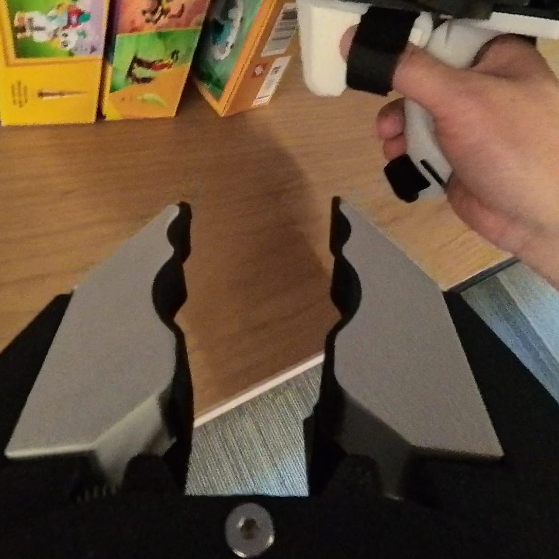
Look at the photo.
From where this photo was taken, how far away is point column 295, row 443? approx. 35.1 inches
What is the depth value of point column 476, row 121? approx. 6.6 inches
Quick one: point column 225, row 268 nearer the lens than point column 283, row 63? yes
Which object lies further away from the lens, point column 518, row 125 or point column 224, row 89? point column 224, row 89
